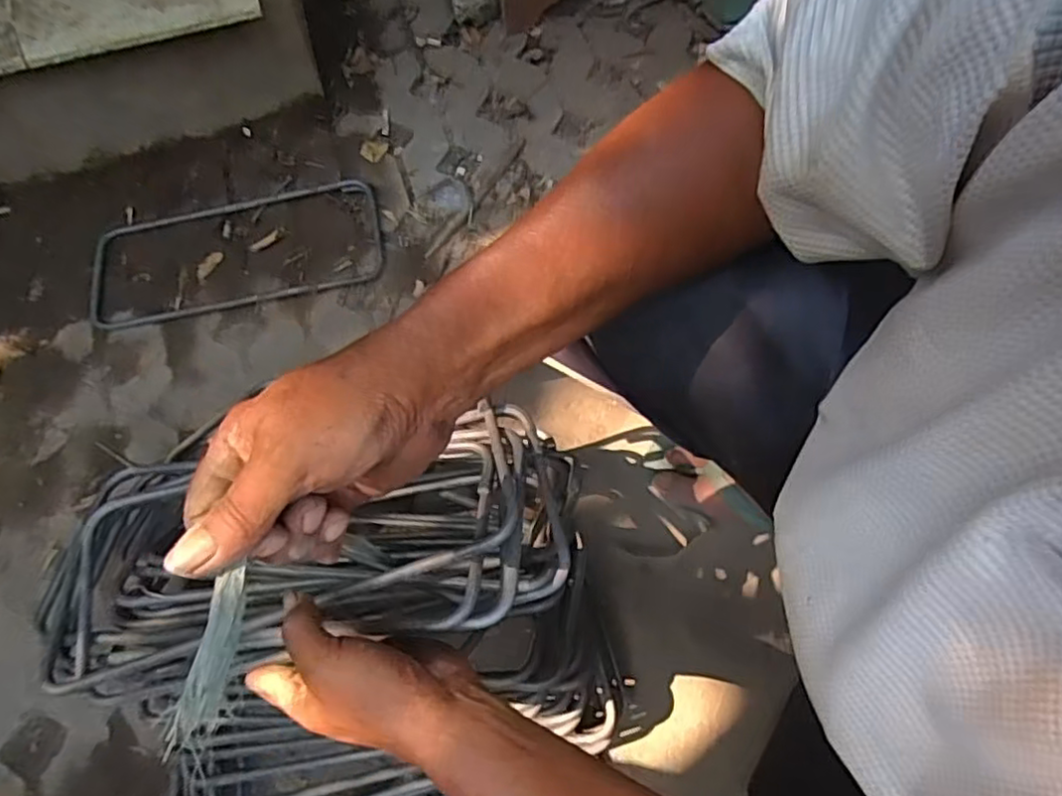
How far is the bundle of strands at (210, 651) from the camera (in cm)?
25.8
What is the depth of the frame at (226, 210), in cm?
78.6
